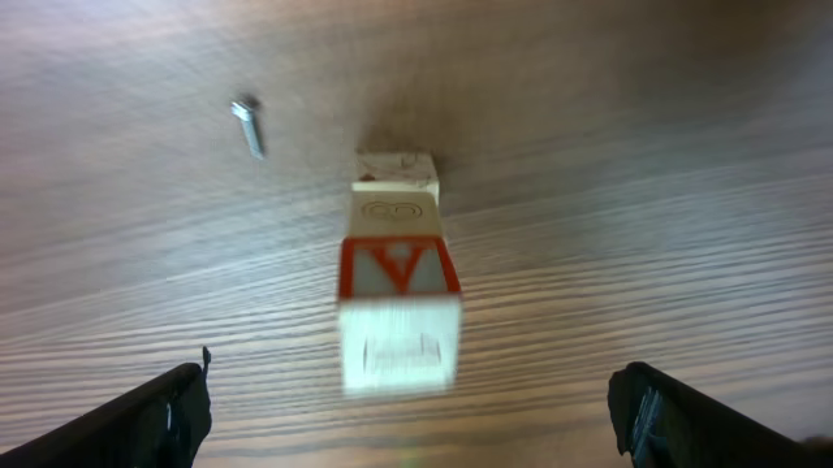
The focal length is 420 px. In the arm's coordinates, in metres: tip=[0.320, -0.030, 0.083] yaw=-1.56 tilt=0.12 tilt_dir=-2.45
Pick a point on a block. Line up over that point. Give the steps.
Block: at (388, 170)
Going straight down, the gripper lands at: (409, 347)
Gap right in the picture ≈ -0.004 m
Gap up in the picture ≈ 0.018 m
Picture right, in the arm's axes = (cos(yaw), sin(yaw)) = (cos(-1.56), sin(-1.56)) = (0.011, -1.000)
Picture up, in the arm's axes = (-sin(yaw), cos(yaw)) = (1.000, 0.011)
Move = gap right × picture right + gap up × picture up = -0.004 × (0.011, -1.000) + 0.018 × (1.000, 0.011) = (0.018, 0.004) m
New position = tip + move = (0.320, -0.030) + (0.018, 0.004) = (0.338, -0.026) m
Distance to move = √(0.018² + 0.004²) = 0.018 m
Lined up already (within 0.02 m)? 0.018 < 0.02, so yes
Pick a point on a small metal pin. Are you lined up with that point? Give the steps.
Small metal pin: at (241, 105)
Going straight down, the gripper lands at: (409, 347)
Gap right in the picture ≈ -0.057 m
Gap up in the picture ≈ 0.038 m
Picture right, in the arm's axes = (cos(yaw), sin(yaw)) = (cos(-1.56), sin(-1.56)) = (0.011, -1.000)
Picture up, in the arm's axes = (-sin(yaw), cos(yaw)) = (1.000, 0.011)
Move = gap right × picture right + gap up × picture up = -0.057 × (0.011, -1.000) + 0.038 × (1.000, 0.011) = (0.037, 0.057) m
New position = tip + move = (0.320, -0.030) + (0.037, 0.057) = (0.357, 0.027) m
Distance to move = √(0.037² + 0.057²) = 0.068 m
Lined up (within 0.02 m)? 0.068 ≥ 0.02, so no
